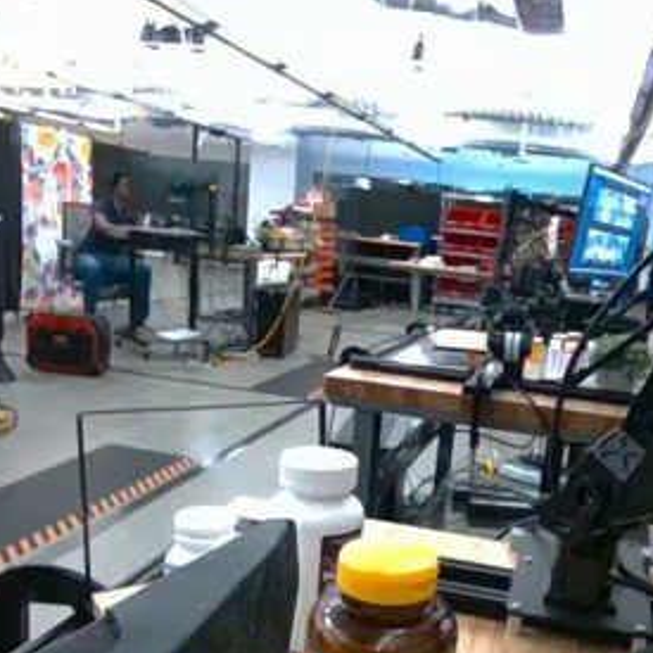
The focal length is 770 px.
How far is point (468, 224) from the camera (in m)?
5.250
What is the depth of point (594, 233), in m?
2.715
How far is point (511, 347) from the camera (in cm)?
170.6
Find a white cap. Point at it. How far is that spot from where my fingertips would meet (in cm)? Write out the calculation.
Where the fingertips would meet: at (513, 560), depth: about 11.0 cm
White cap: at (319, 468), depth: about 50.2 cm
Ahead = object depth - fingertip depth = 50.2 - 11.0 = 39.2 cm
Right of the fingertips: about -9.0 cm
Down from the fingertips: about 0.9 cm
Total distance = sqrt(ahead^2 + right^2 + down^2) = sqrt(39.2^2 + (-9.0)^2 + 0.9^2) = 40.2 cm
